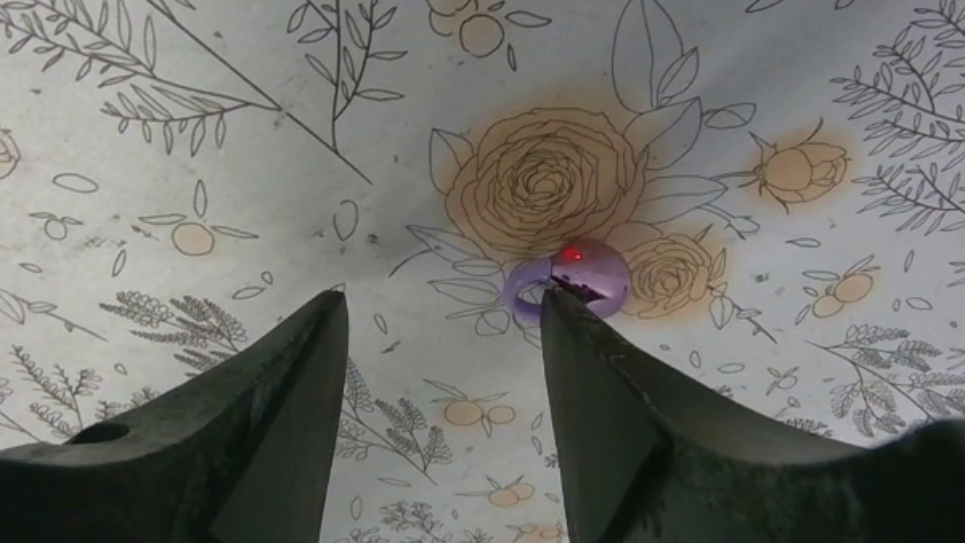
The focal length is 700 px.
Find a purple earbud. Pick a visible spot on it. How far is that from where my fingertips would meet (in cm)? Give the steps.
Where the fingertips would meet: at (442, 307), depth ≈ 14.9 cm
Purple earbud: at (588, 269), depth ≈ 16.0 cm
Forward = object depth - fingertip depth = 16.0 - 14.9 = 1.1 cm
Right of the fingertips ≈ 3.3 cm
Down from the fingertips ≈ -0.7 cm
Total distance = sqrt(forward^2 + right^2 + down^2) = sqrt(1.1^2 + 3.3^2 + (-0.7)^2) = 3.5 cm
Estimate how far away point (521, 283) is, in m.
0.16
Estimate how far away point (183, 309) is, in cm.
16.3
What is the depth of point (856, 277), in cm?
17.3
